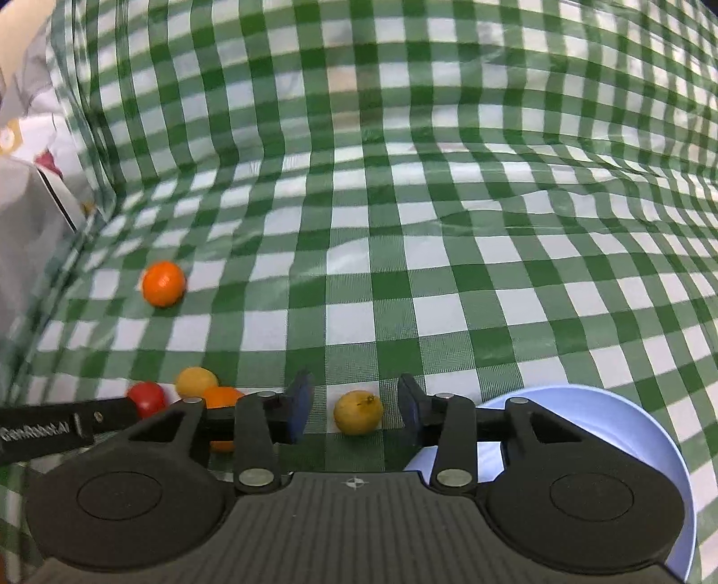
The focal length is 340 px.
If you flipped this picture across its horizontal axis, on which side of the red cherry tomato at (148, 396) would the small tan fruit at (357, 410) be: right or left? Answer: Right.
Which way do you tap the red cherry tomato at (148, 396), right or left in this view, to open the gap between it and the small tan fruit at (357, 410)? Answer: Left.
